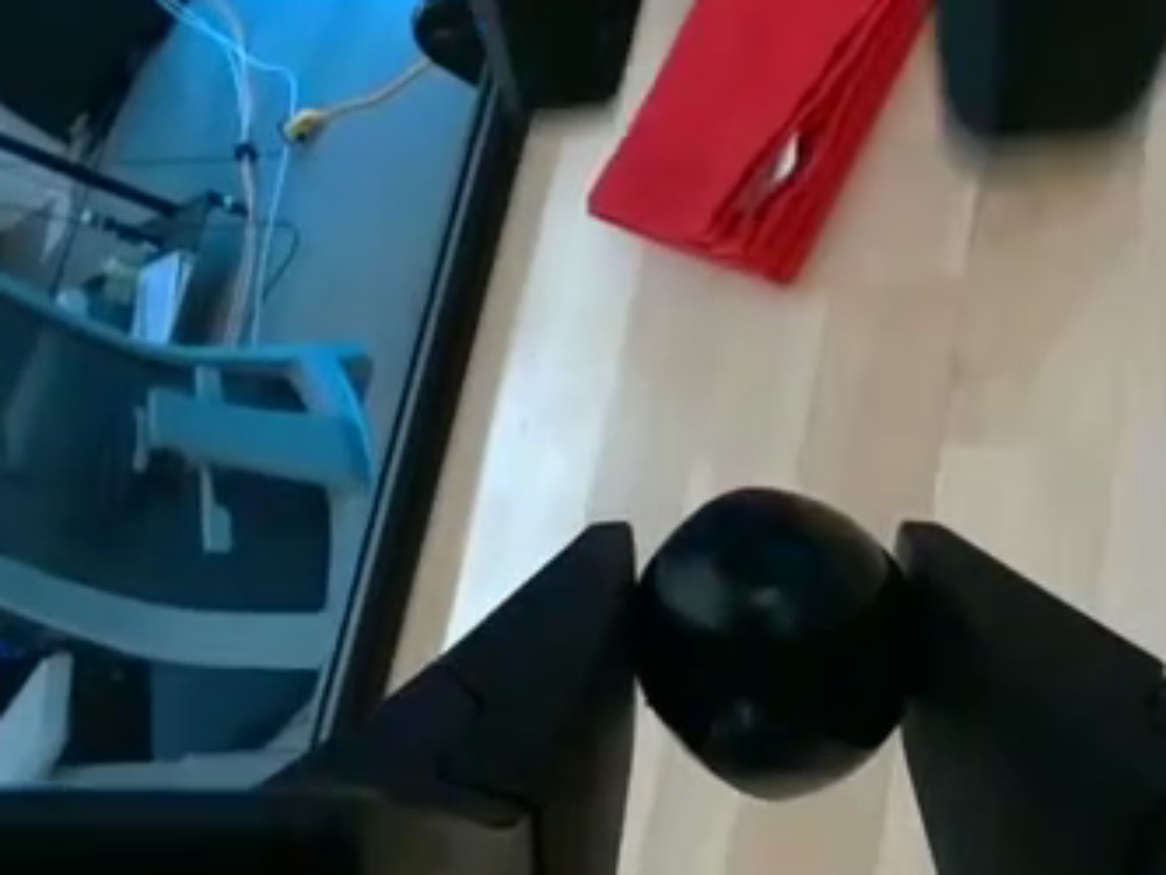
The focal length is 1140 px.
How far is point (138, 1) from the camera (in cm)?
409.0
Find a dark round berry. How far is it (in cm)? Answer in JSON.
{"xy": [768, 642], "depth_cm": 8.8}
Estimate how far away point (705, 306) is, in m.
0.382
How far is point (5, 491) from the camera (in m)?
1.119
